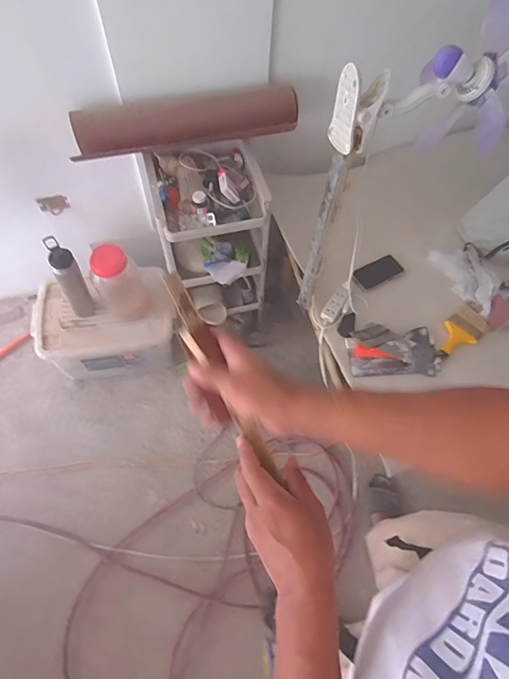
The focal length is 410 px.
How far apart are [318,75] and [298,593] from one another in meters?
1.286

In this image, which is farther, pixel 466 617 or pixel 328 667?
pixel 328 667

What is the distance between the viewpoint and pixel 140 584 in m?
1.287

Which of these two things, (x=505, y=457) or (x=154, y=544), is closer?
(x=505, y=457)

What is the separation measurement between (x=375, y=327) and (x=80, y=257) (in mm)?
1076

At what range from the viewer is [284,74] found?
3.849 feet

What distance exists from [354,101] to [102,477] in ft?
4.504

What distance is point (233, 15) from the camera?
40.33 inches

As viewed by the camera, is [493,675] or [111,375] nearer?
[493,675]

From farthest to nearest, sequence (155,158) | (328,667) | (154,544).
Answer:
(154,544) > (155,158) > (328,667)

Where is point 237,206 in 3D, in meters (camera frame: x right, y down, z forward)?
(-0.046, -0.371, 1.149)

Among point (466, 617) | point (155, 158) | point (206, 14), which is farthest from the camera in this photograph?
point (155, 158)

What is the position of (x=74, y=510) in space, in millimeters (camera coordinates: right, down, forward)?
(-613, 583, 1405)

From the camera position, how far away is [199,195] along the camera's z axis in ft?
3.629

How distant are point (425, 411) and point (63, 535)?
4.520ft

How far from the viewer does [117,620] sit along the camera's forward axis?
4.092 feet

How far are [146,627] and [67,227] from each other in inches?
52.29

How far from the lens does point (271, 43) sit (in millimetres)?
1108

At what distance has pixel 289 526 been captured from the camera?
15.15 inches

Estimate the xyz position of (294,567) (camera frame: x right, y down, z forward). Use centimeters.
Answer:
(3.7, 21.1, 38.1)

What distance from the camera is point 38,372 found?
163.9cm

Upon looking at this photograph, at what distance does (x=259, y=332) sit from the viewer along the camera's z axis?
1.715m

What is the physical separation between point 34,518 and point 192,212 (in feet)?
3.737
